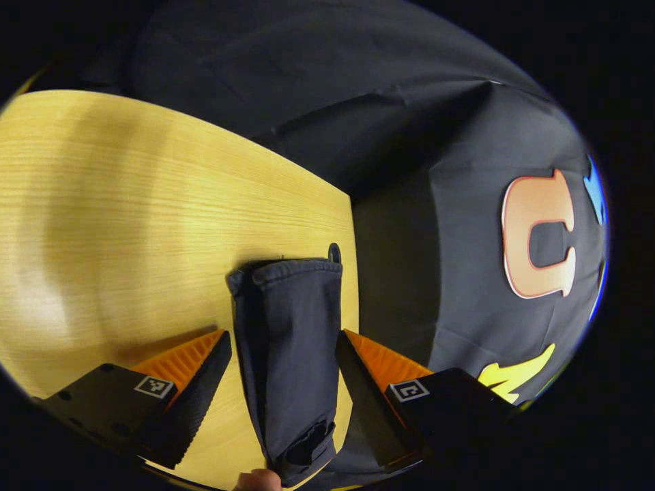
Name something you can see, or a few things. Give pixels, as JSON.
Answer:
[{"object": "wooden table", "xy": [129, 225]}]

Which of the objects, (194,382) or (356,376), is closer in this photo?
(194,382)

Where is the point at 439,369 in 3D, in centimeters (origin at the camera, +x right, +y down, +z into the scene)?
(27.4, 31.3, 37.8)

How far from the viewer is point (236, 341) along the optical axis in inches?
6.50

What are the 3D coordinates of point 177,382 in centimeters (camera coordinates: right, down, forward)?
(-6.2, 7.0, 6.1)

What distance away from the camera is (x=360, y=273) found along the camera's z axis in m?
0.501

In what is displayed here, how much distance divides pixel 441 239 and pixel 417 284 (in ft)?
0.372

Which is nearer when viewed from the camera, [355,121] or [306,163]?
[355,121]

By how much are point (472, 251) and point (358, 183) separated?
0.305 metres

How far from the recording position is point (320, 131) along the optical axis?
0.491 metres

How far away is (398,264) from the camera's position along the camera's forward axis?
0.443m

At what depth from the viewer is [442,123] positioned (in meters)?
0.352

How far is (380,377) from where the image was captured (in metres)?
0.085

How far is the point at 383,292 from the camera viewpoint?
465 mm

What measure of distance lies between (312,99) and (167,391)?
1.910 ft

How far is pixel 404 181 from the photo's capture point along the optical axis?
16.61 inches

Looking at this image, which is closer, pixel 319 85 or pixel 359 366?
pixel 359 366

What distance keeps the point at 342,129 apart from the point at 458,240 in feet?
1.249
